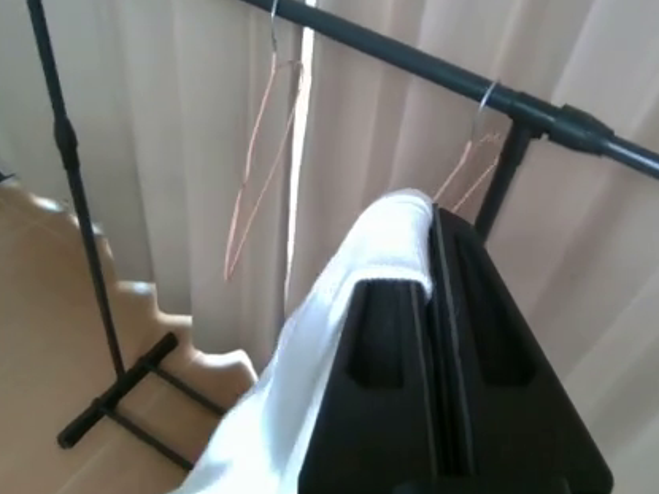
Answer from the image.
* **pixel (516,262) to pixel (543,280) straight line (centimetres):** 8.1
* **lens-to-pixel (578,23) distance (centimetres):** 58.6
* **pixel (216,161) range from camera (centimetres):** 113.8
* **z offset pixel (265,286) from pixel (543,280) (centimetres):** 38.9
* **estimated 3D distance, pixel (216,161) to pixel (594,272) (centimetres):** 78.0
